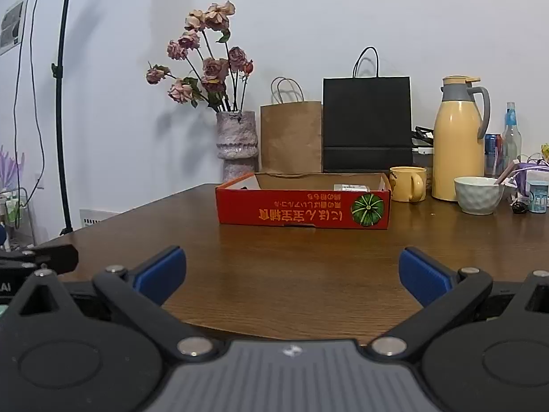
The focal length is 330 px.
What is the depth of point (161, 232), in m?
0.580
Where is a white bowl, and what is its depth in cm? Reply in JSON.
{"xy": [478, 196], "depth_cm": 59.7}
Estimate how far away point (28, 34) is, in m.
1.387
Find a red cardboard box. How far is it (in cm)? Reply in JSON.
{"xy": [320, 200], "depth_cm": 57.9}
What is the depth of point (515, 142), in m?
0.844
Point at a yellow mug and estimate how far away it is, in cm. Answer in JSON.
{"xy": [407, 182], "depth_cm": 76.1}
